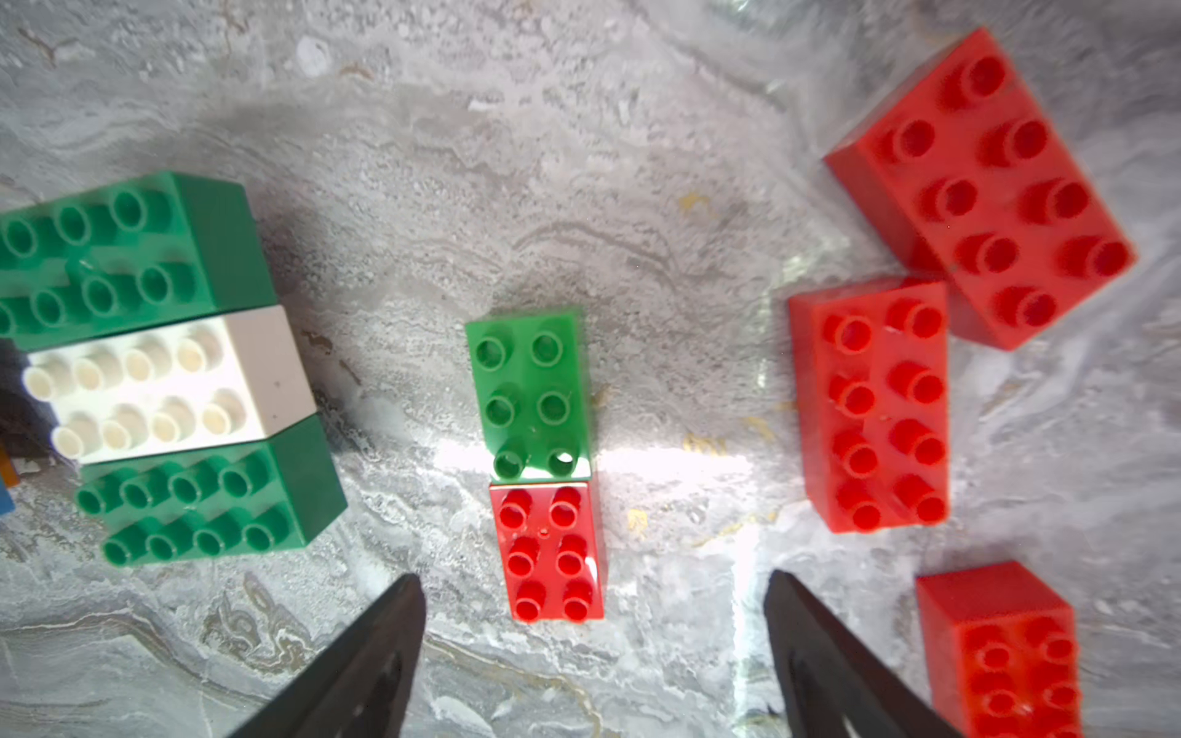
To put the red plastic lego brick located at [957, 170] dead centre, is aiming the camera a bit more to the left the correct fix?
no
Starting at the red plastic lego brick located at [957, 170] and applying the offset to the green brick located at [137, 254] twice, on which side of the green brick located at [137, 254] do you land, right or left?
left
